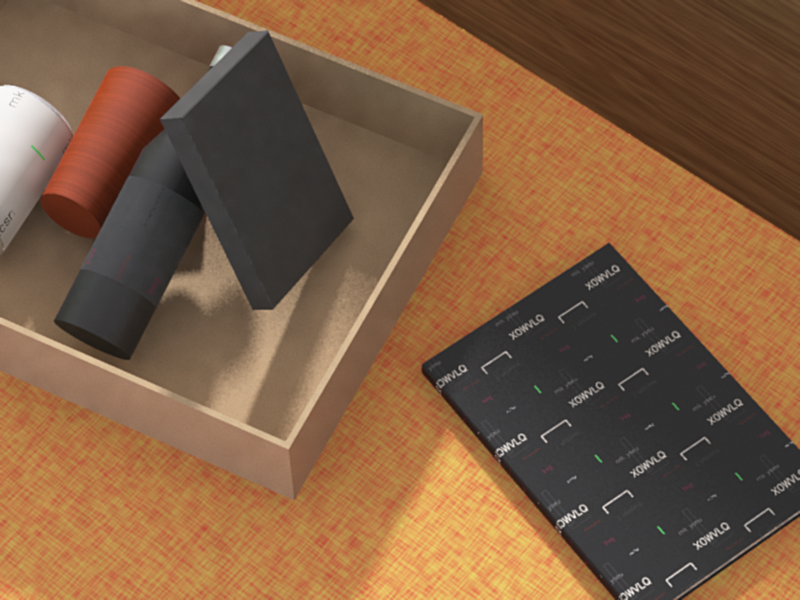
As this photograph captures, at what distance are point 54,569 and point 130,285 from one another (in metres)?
0.203

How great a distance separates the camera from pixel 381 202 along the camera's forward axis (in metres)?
2.062

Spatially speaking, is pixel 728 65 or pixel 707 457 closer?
pixel 707 457

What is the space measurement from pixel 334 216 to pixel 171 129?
0.547ft

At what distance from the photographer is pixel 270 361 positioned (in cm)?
199.5

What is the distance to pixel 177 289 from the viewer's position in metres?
2.027

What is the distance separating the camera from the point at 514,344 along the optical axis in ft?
6.521

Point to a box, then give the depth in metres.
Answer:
(258, 169), 1.959 metres

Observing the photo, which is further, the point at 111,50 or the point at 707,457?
the point at 111,50

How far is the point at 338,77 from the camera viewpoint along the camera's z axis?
205.4 cm

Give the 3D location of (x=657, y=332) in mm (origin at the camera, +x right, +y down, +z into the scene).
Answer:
(182, 23, 1990)

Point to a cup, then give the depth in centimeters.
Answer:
(106,149), 201.4 centimeters

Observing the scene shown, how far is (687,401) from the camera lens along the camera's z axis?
196.1 cm

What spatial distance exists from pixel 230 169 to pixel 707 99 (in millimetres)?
595

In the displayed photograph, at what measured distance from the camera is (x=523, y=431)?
1.952 meters

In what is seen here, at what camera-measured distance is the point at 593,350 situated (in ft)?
6.508

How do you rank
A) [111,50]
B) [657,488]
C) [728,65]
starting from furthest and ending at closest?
[728,65] > [111,50] > [657,488]

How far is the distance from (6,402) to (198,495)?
0.157 meters

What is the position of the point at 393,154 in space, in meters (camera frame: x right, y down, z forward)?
(-0.005, -0.108, 2.083)
